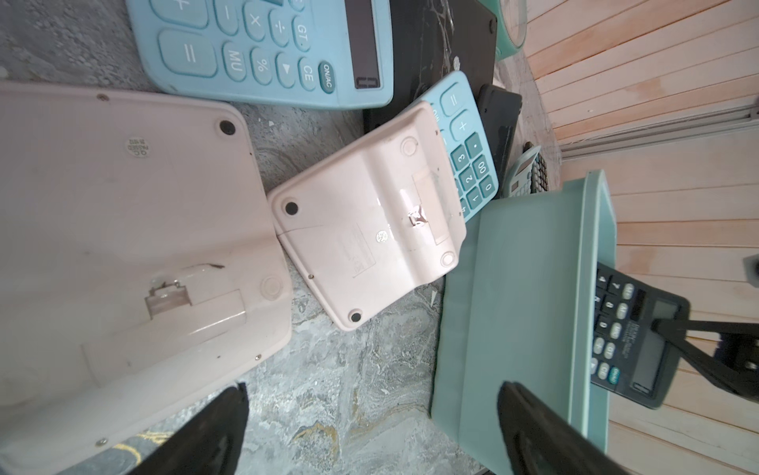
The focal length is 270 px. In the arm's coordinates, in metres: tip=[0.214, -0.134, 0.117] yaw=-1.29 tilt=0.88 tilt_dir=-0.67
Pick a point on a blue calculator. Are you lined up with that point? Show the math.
Blue calculator: pixel (301, 53)
Where the gripper would land, going straight down: (270, 335)
Gap right in the image ≈ 0.017 m
Gap up in the image ≈ 0.159 m
Image right, in the arm's axes = (cos(yaw), sin(yaw)) = (cos(-1.29), sin(-1.29)) = (0.277, -0.961)
Image up, in the arm's axes = (-sin(yaw), cos(yaw)) = (0.961, 0.277)
Move = gap right * image right + gap up * image up = 0.017 * (0.277, -0.961) + 0.159 * (0.961, 0.277) = (0.158, 0.028) m
Goal = tip + move = (0.214, -0.134) + (0.158, 0.028) = (0.372, -0.106) m
Distance to move = sqrt(0.158^2 + 0.028^2) = 0.160 m
Lined up (within 0.02 m)? 0.160 >= 0.02, so no
